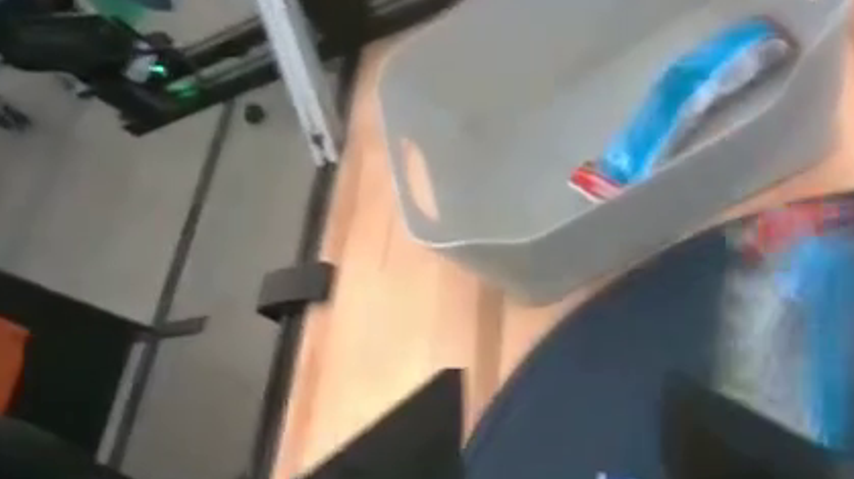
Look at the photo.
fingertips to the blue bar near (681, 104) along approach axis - 22.9 centimeters
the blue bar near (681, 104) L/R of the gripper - right
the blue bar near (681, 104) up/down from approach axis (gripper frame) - up: 2.4 centimeters
